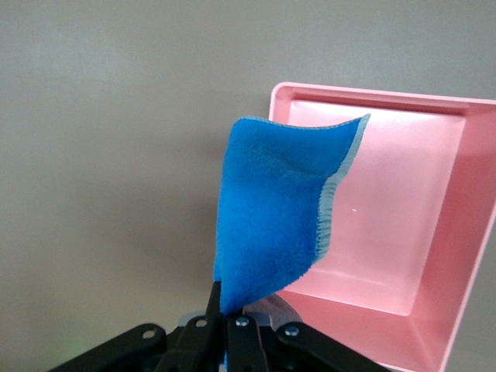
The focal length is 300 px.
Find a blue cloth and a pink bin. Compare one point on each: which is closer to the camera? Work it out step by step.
Blue cloth: at (283, 170), depth: about 14.7 cm
Pink bin: at (388, 291), depth: about 44.8 cm
Comparison: 14.7 < 44.8
Answer: blue cloth
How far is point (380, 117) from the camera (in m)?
0.394
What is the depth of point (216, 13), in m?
0.412
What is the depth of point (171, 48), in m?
0.438
